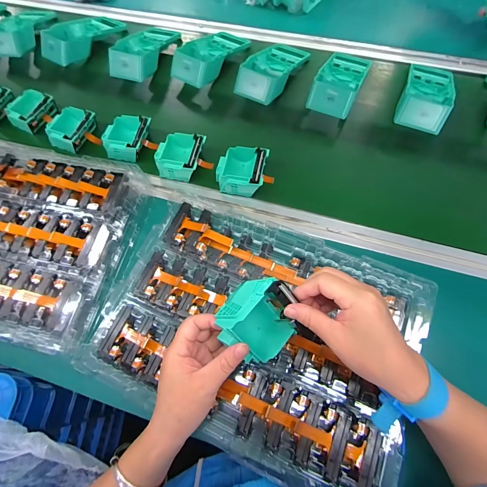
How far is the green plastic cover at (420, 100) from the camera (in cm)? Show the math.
Edge pixels: (436, 68), (418, 131)
Physical size ≈ 12.1 cm
Apparent size = √((436 − 418)² + (131 − 68)²) = 66 px
Focal length ≈ 290 px
Depth = focal length × physical size / apparent size = 290 × 12.1 / 66 = 53.2 cm
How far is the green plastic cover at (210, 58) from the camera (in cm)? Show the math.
Edge pixels: (170, 74), (250, 41)
Physical size ≈ 17.9 cm
Apparent size = √((250 − 170)² + (74 − 41)²) = 87 px
Depth = focal length × physical size / apparent size = 290 × 17.9 / 87 = 59.7 cm
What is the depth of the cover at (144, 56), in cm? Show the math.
Edge pixels: (110, 75), (180, 34)
Physical size ≈ 17.4 cm
Apparent size = √((180 − 110)² + (75 − 34)²) = 81 px
Depth = focal length × physical size / apparent size = 290 × 17.4 / 81 = 62.3 cm
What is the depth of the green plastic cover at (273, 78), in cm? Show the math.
Edge pixels: (234, 92), (310, 54)
Physical size ≈ 17.1 cm
Apparent size = √((310 − 234)² + (92 − 54)²) = 85 px
Depth = focal length × physical size / apparent size = 290 × 17.1 / 85 = 58.3 cm
